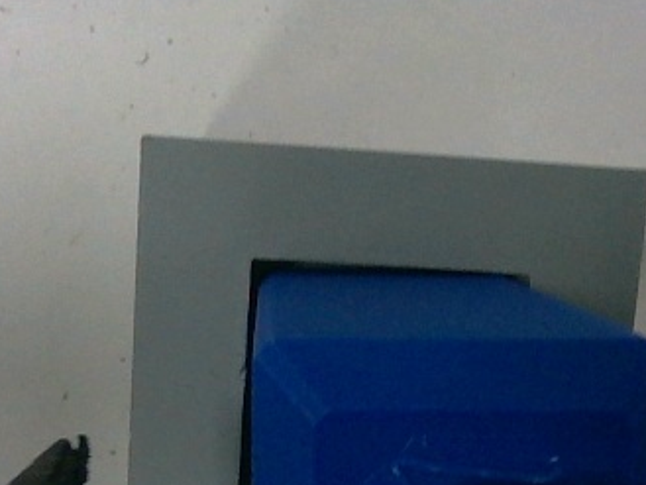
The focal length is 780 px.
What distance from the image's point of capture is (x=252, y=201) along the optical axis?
13.5 cm

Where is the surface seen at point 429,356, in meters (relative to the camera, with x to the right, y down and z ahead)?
(0.011, 0.012, 0.081)

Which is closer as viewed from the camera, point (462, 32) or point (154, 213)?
point (154, 213)

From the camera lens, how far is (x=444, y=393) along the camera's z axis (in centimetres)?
7.8

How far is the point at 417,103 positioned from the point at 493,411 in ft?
0.471

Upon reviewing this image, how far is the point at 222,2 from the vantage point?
20.5 centimetres

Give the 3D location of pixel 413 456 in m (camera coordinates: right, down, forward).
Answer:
(0.009, 0.021, 0.076)

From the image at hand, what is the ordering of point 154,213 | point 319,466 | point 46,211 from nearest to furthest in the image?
point 319,466 < point 154,213 < point 46,211

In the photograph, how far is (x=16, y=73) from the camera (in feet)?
0.662

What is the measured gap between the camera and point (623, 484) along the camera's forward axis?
0.080m

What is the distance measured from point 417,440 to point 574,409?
1.7cm

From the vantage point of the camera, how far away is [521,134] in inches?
8.39

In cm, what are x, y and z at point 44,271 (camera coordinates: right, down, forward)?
(-7.5, 0.8, 20.6)

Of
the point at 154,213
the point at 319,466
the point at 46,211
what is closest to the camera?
the point at 319,466

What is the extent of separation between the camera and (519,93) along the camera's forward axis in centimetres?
21.2

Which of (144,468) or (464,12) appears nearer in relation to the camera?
(144,468)

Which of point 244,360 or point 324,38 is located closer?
point 244,360

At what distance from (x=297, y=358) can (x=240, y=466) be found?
6.5 cm

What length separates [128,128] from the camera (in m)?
0.206

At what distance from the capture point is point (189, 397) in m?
0.138

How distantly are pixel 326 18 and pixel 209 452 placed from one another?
0.120 metres

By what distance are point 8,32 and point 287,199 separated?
0.363 feet

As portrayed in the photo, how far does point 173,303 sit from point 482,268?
5.4cm
